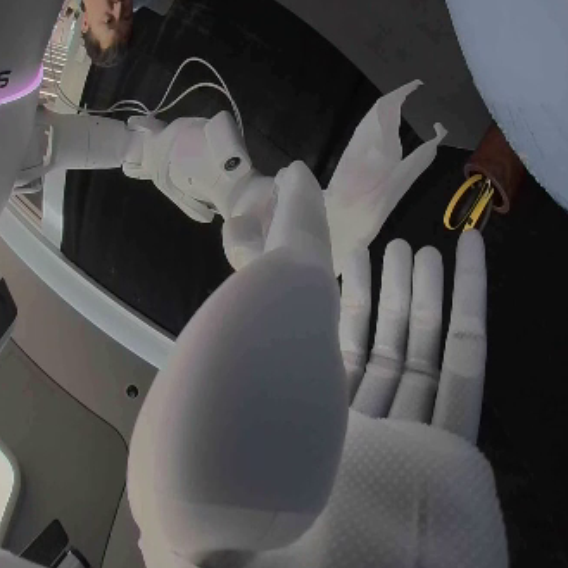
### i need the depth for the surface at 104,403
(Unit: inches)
About 45.7 in

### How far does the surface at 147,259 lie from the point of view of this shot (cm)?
About 133.0 cm

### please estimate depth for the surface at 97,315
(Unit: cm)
About 139.8 cm

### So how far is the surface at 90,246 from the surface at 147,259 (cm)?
About 50.0 cm

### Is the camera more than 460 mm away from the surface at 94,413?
Yes

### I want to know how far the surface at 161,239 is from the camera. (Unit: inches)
About 49.6 in

